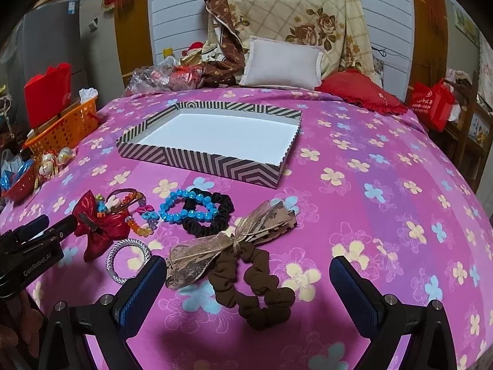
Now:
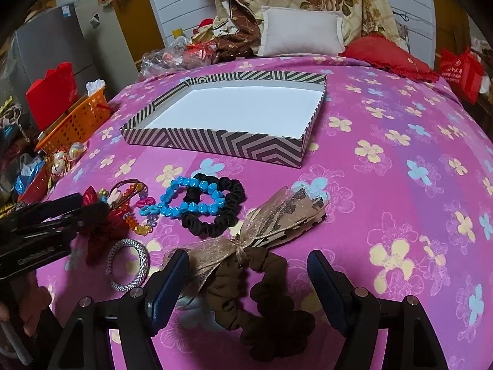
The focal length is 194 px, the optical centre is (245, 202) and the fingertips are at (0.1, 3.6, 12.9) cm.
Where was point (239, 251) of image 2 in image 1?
[235, 244]
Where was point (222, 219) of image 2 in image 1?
[217, 223]
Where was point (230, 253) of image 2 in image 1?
[229, 245]
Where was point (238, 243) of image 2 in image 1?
[234, 238]
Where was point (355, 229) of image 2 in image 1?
[320, 233]
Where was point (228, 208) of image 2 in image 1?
[221, 216]
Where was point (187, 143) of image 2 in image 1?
[182, 162]
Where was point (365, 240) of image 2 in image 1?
[328, 241]
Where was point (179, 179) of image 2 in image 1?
[178, 191]
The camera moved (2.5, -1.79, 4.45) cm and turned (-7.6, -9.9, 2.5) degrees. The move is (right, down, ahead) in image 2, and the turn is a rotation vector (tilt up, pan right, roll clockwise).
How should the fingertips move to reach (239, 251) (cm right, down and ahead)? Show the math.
Match in image 1: (235, 244)
Lens distortion: small
Corrected for the turn = (235, 244) rotated by (7.6, 9.9, -2.5) degrees = (270, 217)
Parallax in y = 217 - 251 = -34 px
Pixels from centre = 217 - 202 = 15 px
Depth = (focal length * move down - pixels from centre * move ahead) / parallax = (194 * (-1.79) - 15 * 4.45) / (-34) = (-347.26 - 66.75) / (-34) = -414.01 / (-34) = 12.2 cm
Right of the camera = (x - centre x) * depth / focal length = (239 - 245) * 12.2 / 194 = -0.4 cm
Down from the camera = (y - centre y) * depth / focal length = (251 - 202) * 12.2 / 194 = 3.1 cm
From the fingertips = (right, down, depth) - fingertips = (-0.4, 3.1, 12.2) - (0.1, 3.6, 12.9) = (-0.5, -0.5, -0.7) cm
If I closed now, would that point be between the fingertips? yes
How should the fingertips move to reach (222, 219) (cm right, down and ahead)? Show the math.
Match in image 1: (217, 223)
Lens distortion: small
Corrected for the turn = (217, 223) rotated by (7.6, 9.9, -2.5) degrees = (251, 198)
Parallax in x = 251 - 222 = 29 px
Pixels from centre = 251 - 245 = 6 px
Depth = (focal length * move right - pixels from centre * move ahead) / parallax = (194 * 2.5 - 6 * 4.45) / 29 = (485 - 26.7) / 29 = 458.3 / 29 = 15.8 cm
Right of the camera = (x - centre x) * depth / focal length = (222 - 245) * 15.8 / 194 = -1.9 cm
Down from the camera = (y - centre y) * depth / focal length = (219 - 202) * 15.8 / 194 = 1.4 cm
From the fingertips = (right, down, depth) - fingertips = (-1.9, 1.4, 15.8) - (0.1, 3.6, 12.9) = (-2.0, -2.2, 2.9) cm
If I closed now, would that point be between the fingertips? no
